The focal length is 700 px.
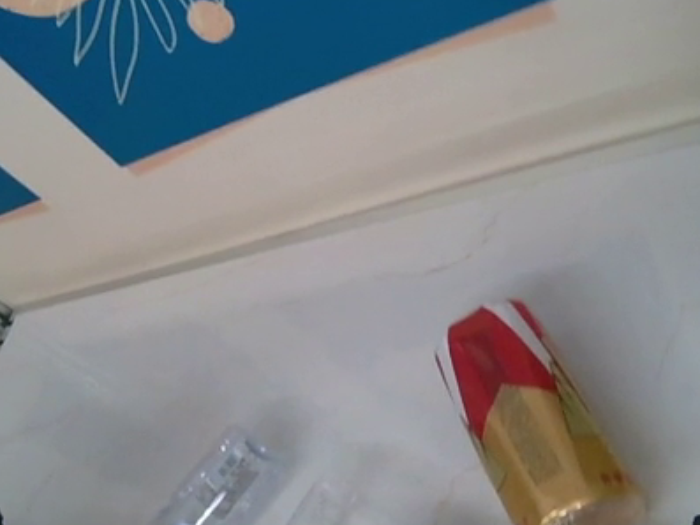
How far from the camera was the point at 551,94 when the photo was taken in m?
0.524

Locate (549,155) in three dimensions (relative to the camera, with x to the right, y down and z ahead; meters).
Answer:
(0.159, -0.085, 0.560)

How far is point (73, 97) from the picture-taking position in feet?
1.960

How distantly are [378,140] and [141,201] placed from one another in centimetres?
26.3

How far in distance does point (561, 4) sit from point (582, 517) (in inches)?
12.70

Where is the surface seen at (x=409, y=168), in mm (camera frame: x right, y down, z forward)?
(52, -81, 606)

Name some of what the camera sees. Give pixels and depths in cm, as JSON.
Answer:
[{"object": "amber bottle", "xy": [542, 450], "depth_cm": 35.5}]

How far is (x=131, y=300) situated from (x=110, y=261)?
68 mm

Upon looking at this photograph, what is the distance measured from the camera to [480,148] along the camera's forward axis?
22.69 inches

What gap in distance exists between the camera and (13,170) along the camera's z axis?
691mm

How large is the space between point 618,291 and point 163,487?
1.284 feet

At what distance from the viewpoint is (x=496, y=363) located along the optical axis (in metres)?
0.396

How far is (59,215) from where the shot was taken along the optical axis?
2.431 feet

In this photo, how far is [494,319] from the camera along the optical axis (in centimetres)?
41.3

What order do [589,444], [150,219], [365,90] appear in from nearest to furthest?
[589,444] → [365,90] → [150,219]

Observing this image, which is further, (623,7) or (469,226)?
(469,226)

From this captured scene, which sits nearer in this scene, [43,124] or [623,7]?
[623,7]

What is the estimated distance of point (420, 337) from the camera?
521 millimetres
